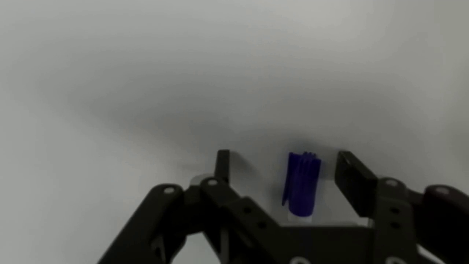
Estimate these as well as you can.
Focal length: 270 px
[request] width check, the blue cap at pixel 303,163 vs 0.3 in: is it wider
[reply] yes
